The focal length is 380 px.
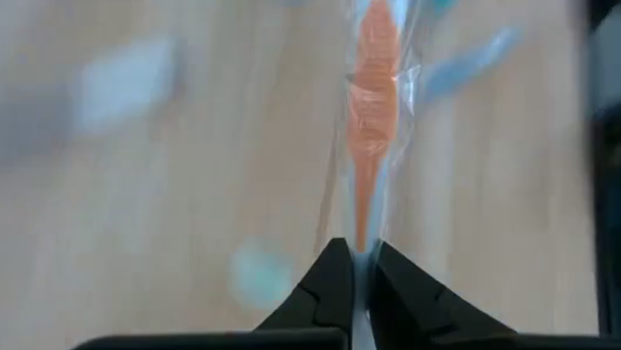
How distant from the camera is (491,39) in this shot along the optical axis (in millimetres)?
337

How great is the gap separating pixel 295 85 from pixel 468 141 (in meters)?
0.14

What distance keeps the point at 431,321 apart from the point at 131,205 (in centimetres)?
18.4

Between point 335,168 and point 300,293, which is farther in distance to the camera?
point 335,168

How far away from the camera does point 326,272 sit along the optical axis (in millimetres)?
81

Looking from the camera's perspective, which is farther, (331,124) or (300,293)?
(331,124)

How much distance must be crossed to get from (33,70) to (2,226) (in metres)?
0.09

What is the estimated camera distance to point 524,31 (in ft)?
1.17

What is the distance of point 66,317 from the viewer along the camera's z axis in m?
0.18

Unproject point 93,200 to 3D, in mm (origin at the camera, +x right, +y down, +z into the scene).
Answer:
(-112, 13, 200)

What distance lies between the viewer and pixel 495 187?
28.5cm

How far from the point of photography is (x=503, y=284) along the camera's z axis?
26.0 centimetres

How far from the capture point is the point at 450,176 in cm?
27.5

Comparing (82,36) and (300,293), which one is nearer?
(300,293)

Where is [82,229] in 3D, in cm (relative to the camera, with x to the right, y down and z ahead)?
(-11.5, 2.8, 19.4)

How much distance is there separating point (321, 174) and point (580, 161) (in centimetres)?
24.1

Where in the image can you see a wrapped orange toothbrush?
[370,99]

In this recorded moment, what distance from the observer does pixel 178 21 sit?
0.25 metres
